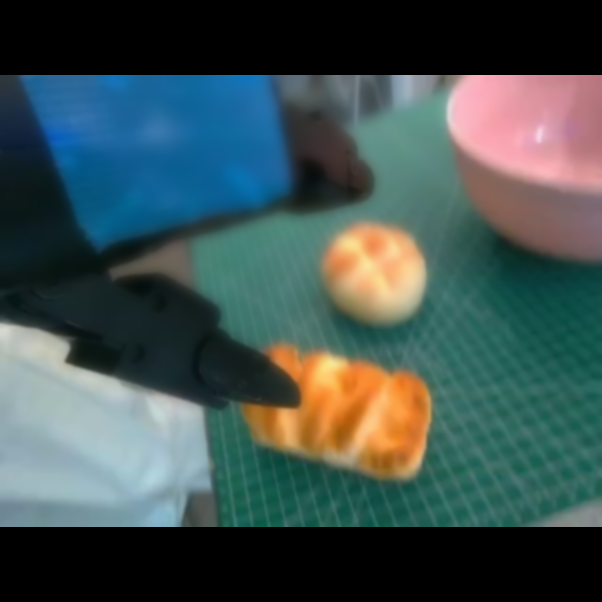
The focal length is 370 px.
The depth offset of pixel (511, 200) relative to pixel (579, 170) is -3 in.
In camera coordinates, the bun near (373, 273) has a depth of 10 in.
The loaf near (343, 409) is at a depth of 7 in.
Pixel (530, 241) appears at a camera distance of 10 in.
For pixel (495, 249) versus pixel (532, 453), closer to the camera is pixel (532, 453).
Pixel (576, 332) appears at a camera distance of 9 in.
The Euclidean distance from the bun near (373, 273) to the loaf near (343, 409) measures 4 in.
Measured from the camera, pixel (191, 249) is 15 in away.
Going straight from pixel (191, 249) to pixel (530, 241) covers 12 in.
